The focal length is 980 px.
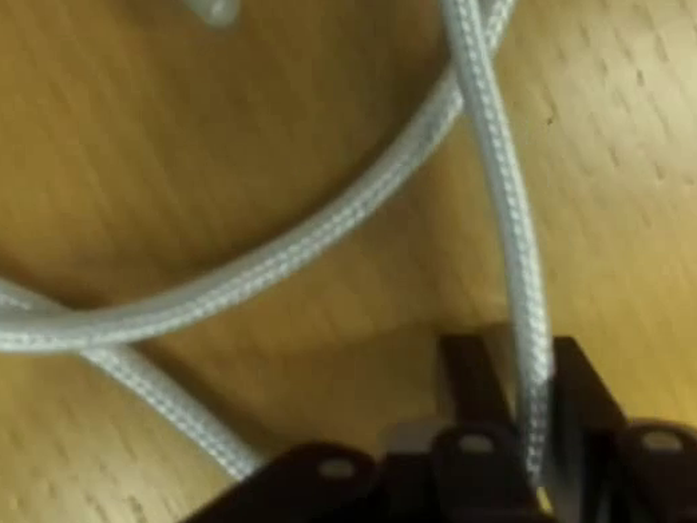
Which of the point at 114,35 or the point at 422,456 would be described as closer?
the point at 422,456

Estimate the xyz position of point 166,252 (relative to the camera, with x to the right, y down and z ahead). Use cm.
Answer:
(-3.1, -0.2, 16.9)

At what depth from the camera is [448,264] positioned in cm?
17.4

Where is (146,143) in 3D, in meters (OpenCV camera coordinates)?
(-0.034, -0.020, 0.165)

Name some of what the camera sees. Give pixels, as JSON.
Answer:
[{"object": "rope", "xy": [507, 183]}]

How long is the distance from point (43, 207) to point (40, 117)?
0.050ft

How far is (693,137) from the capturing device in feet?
0.57

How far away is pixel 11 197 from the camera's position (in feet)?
0.54

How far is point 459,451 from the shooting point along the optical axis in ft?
0.41

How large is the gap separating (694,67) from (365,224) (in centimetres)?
6.3

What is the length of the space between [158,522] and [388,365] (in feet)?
0.17

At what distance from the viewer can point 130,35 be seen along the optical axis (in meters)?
0.16

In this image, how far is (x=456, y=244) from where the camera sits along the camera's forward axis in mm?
173

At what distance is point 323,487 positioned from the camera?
0.380ft

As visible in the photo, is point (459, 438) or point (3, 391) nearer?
point (459, 438)

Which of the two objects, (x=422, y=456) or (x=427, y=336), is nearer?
(x=422, y=456)

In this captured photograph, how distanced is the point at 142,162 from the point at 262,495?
72 mm

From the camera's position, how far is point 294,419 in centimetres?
17.7
